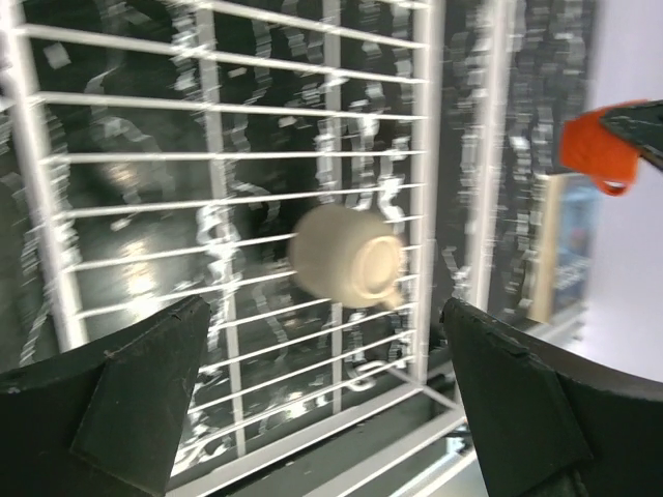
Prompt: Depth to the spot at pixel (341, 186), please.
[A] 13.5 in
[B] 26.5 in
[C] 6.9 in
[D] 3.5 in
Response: A

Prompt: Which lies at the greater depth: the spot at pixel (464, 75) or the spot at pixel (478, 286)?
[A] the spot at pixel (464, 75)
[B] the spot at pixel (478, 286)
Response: A

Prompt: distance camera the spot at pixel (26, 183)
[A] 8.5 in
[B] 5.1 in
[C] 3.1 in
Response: A

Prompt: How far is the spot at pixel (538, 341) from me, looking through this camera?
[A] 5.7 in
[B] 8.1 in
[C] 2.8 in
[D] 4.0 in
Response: D

